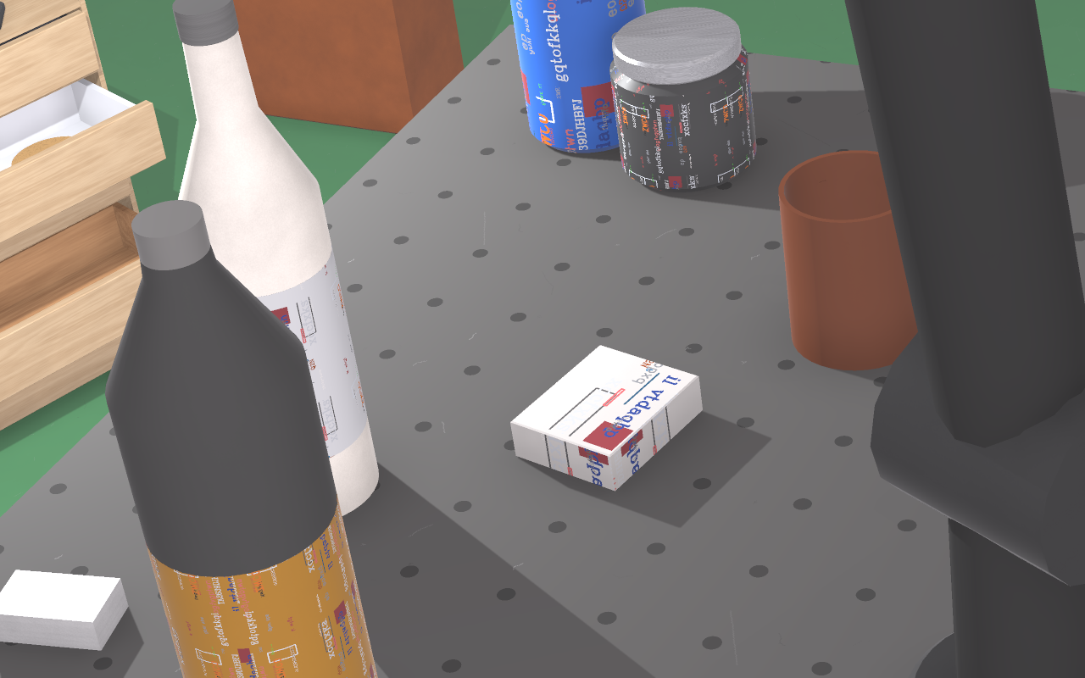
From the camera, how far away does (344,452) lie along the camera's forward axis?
1.348m

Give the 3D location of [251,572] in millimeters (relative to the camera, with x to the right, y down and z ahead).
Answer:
(-127, 102, 1080)

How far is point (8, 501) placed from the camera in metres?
2.665

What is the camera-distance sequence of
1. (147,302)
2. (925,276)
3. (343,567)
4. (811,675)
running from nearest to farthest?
(925,276)
(147,302)
(343,567)
(811,675)

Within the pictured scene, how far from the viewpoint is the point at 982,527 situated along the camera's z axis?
40.58 inches

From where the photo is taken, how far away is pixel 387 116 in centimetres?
322.4

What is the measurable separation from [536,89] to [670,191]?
0.389ft

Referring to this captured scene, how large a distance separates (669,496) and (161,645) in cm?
28.1

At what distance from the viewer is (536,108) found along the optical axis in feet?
5.447

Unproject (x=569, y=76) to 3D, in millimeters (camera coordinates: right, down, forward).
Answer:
(18, -172, 1628)

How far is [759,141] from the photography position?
1.648m

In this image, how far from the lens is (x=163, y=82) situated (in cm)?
345.3

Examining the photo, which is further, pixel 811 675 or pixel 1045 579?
pixel 811 675

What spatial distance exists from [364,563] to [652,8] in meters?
2.211

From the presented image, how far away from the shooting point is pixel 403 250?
1.592m

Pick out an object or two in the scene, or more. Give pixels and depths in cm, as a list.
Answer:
- jar (682, 99): 156.2 cm
- block (60, 609): 129.7 cm

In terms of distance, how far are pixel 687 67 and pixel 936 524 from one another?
0.391 m

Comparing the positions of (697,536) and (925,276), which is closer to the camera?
(925,276)
